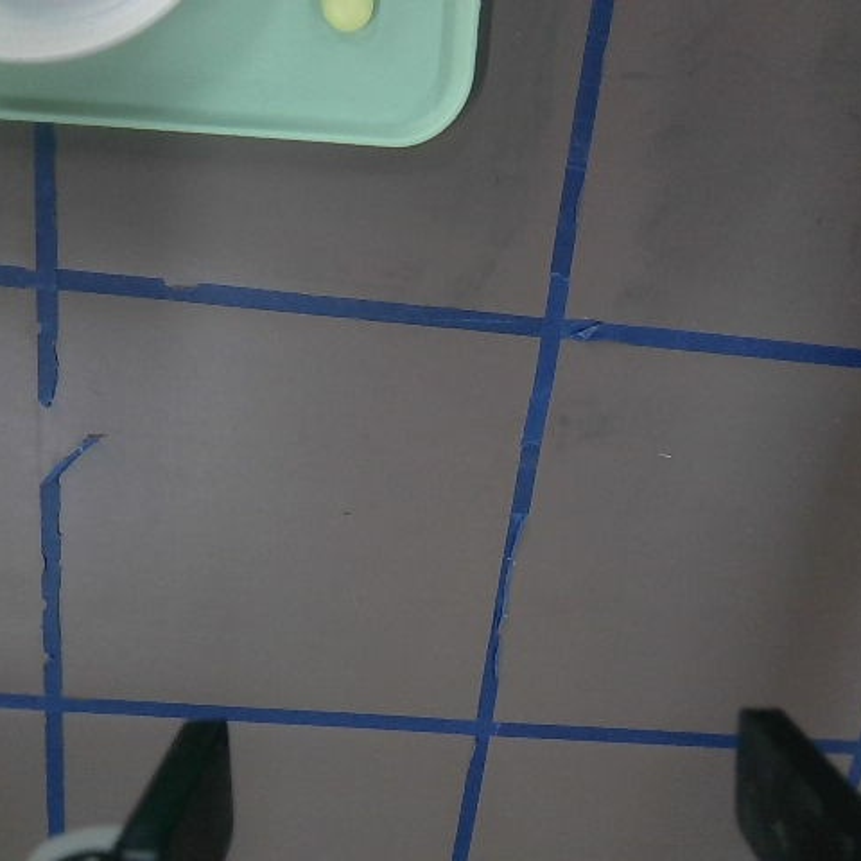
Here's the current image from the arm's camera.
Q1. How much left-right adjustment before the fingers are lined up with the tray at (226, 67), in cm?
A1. From here, 9.7 centimeters left.

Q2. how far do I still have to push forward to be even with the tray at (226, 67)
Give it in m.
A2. 0.223 meters more.

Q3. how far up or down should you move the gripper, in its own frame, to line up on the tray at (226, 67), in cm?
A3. Shift 19.5 centimeters up.

